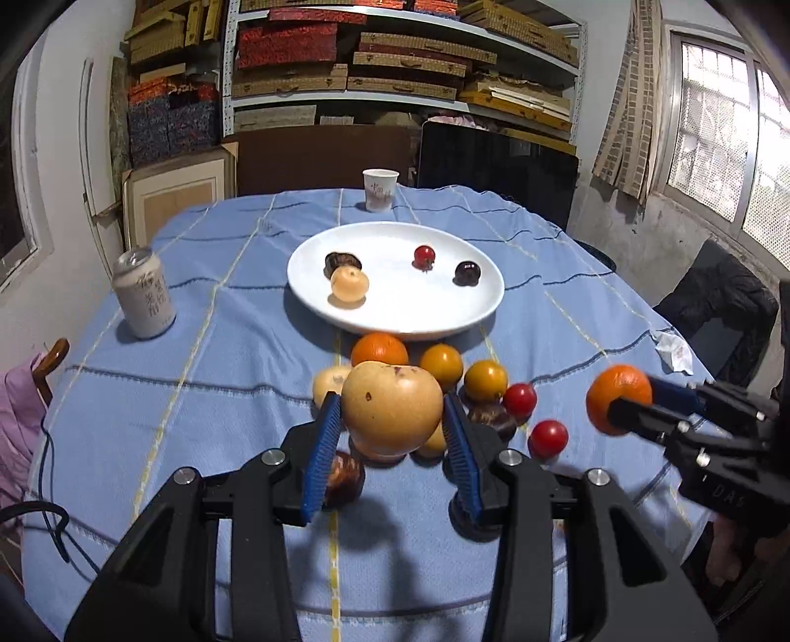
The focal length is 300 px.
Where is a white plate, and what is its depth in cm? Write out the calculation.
Pixel: (413, 304)
Endpoints: (287, 266), (503, 294)
Size in the image = sqrt((503 - 287)^2 + (294 - 266)^2) = 218 px
Physical size: about 24.8 cm
Depth = focal length * physical size / size in the image = 300 * 24.8 / 218 = 34.1 cm
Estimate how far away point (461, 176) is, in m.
1.332
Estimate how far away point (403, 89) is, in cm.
110.7
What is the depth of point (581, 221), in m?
1.555
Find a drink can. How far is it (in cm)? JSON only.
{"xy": [138, 279], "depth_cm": 22.7}
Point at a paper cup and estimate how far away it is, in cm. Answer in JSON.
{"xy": [379, 181], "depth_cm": 54.8}
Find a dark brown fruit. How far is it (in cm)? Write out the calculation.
Pixel: (346, 257)
Endpoints: (325, 266), (357, 257)
Size in the image = sqrt((357 - 325)^2 + (266 - 257)^2) = 33 px
Physical size: about 4.1 cm
Depth = focal length * physical size / size in the image = 300 * 4.1 / 33 = 37.3 cm
